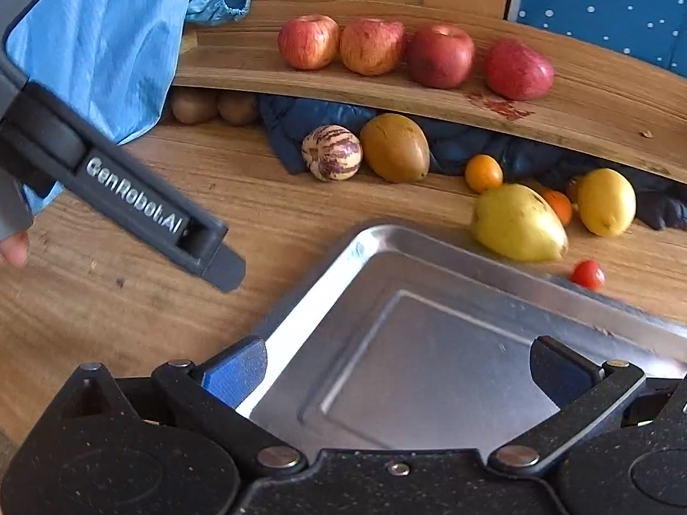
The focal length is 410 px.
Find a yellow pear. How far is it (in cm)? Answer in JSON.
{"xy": [513, 221], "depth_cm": 27.2}
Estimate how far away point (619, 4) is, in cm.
32.8
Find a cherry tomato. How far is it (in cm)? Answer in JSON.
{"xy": [589, 275], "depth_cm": 27.8}
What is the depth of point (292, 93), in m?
0.36
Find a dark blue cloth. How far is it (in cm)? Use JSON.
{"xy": [664, 203], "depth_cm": 34.8}
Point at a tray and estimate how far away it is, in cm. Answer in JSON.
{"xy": [404, 338], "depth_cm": 24.2}
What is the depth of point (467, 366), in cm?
23.0
